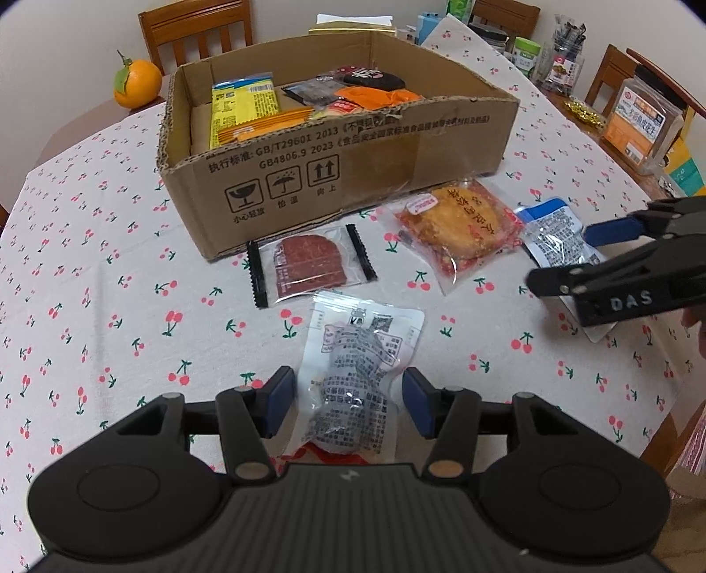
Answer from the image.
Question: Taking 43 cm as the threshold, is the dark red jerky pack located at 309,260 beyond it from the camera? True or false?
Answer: False

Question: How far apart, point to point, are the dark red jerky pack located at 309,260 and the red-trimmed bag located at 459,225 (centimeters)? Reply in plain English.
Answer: The real-world distance between the dark red jerky pack located at 309,260 and the red-trimmed bag located at 459,225 is approximately 9.5 cm.

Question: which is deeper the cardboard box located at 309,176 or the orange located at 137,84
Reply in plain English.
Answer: Out of the cardboard box located at 309,176 and the orange located at 137,84, the one further from the camera is the orange.

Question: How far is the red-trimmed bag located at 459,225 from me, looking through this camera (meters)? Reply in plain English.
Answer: The distance from the camera to the red-trimmed bag located at 459,225 is 0.193 m.

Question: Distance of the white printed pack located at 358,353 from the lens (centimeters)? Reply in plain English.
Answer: In this image, the depth of the white printed pack located at 358,353 is roughly 15.5 cm.

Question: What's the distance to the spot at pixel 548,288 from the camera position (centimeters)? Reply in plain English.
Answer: Seen from the camera, the spot at pixel 548,288 lies at a depth of 16.2 cm.

